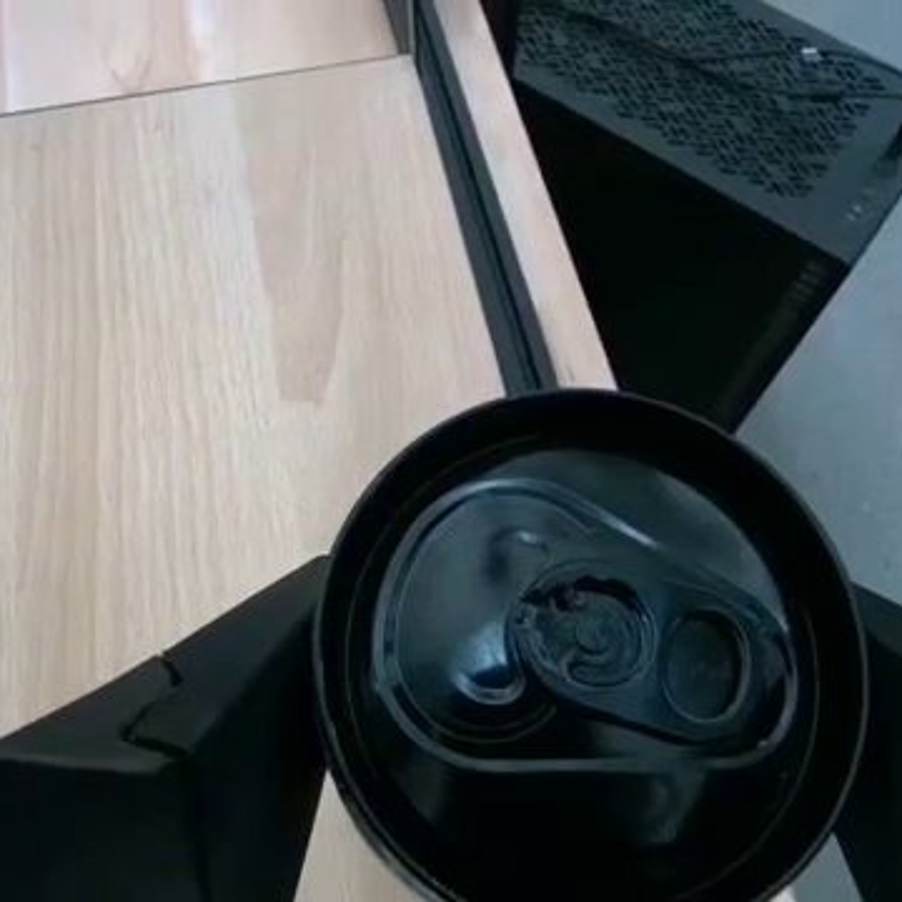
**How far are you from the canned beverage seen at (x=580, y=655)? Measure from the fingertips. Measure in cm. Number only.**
4

